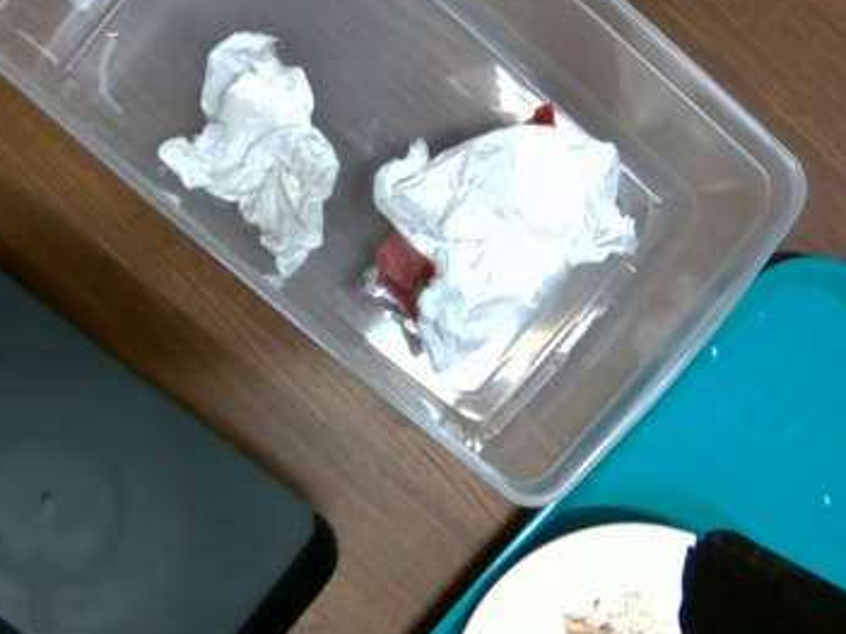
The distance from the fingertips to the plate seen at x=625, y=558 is 38.0 cm.
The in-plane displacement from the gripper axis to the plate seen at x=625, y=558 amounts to 16.6 cm to the right and 24.3 cm down.
